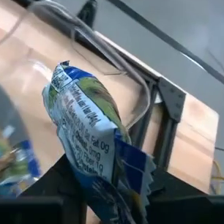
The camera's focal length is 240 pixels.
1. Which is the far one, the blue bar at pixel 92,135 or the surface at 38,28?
The surface at 38,28 is further.
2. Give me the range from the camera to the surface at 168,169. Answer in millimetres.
Estimated at 412 millimetres.
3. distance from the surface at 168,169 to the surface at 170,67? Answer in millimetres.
Best guess: 1313 millimetres.
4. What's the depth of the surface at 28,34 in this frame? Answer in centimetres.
Its depth is about 34.5 centimetres.
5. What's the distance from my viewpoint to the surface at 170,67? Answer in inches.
64.2 inches.
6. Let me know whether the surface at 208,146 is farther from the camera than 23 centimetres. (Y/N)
Y
